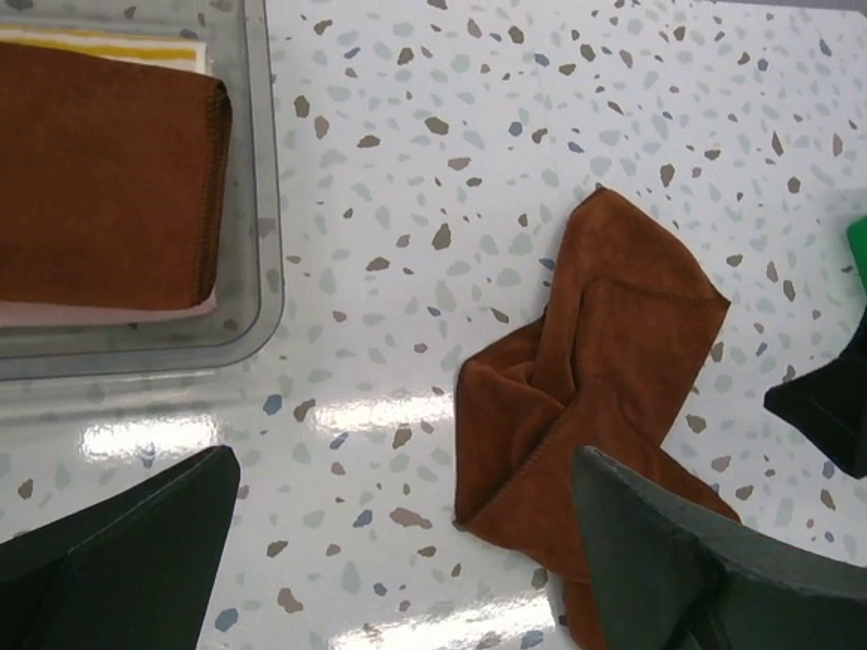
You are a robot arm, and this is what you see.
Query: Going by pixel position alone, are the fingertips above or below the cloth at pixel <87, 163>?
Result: below
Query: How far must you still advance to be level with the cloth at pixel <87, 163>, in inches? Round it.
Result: ~10 inches
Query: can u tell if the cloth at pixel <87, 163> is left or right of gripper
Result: left
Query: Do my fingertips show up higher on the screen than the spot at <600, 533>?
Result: yes
